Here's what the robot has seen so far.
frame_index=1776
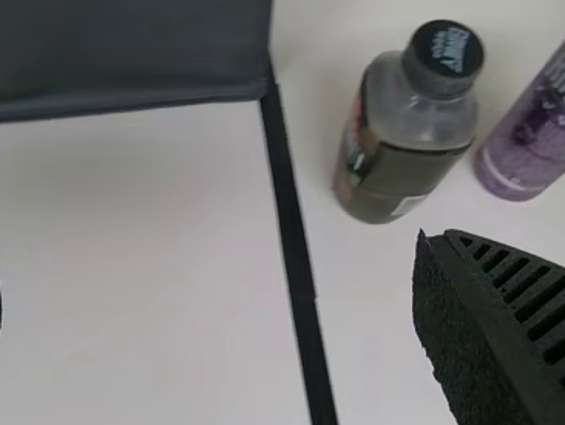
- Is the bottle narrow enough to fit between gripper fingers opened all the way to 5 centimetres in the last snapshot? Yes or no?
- No.
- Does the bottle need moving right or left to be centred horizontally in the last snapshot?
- Left.
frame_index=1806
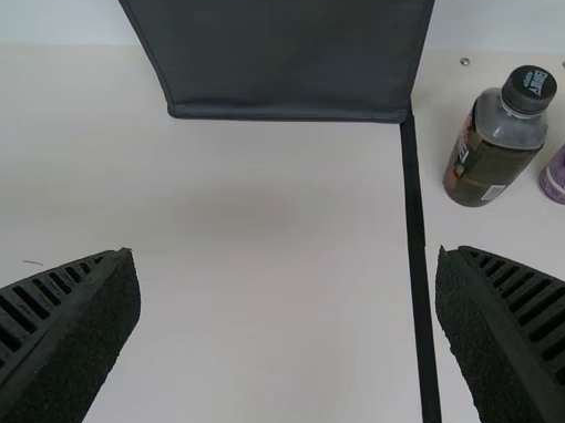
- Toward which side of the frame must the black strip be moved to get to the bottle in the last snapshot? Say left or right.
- Right.
